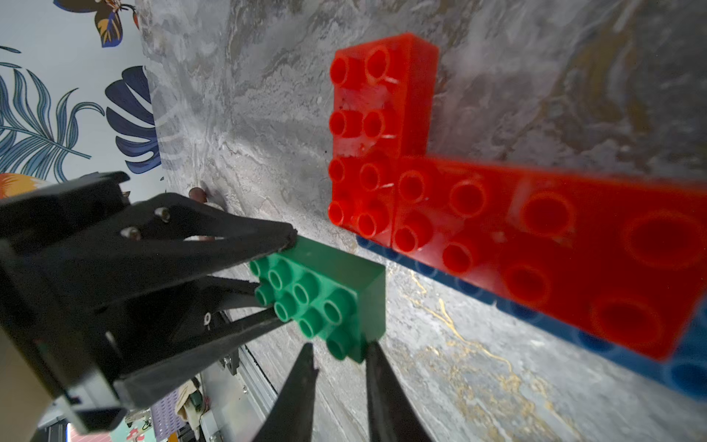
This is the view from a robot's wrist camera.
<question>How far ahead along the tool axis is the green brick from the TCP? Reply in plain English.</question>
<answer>1.5 centimeters or so.</answer>
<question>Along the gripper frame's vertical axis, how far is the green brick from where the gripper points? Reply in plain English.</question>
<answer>A correction of 1.9 centimeters up.</answer>
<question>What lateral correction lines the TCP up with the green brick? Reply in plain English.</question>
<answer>Roughly 0.8 centimeters to the left for the green brick.</answer>
